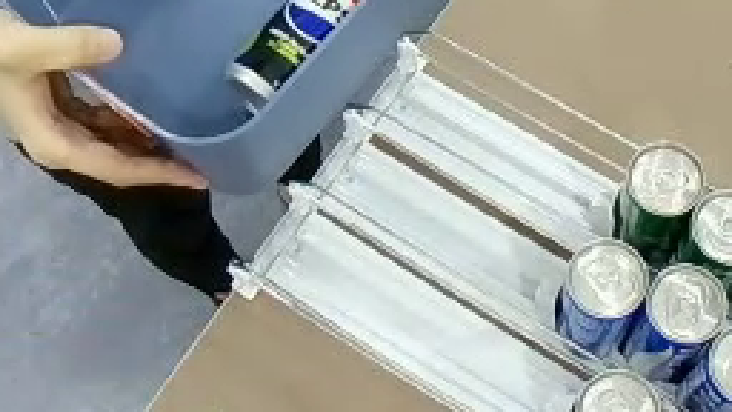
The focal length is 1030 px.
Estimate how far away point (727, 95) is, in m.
0.848
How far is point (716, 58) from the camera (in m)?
0.862
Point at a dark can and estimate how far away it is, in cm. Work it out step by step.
Location: (664, 181)
Edge pixels: (621, 187), (690, 215)
Span in pixels = √((690 − 621)² + (215 − 187)²) = 74 px
Actual span ≈ 4.8 cm
Distance from the camera = focal length × actual span / span in pixels = 1030 × 4.8 / 74 = 66.8 cm
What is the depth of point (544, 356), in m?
0.747
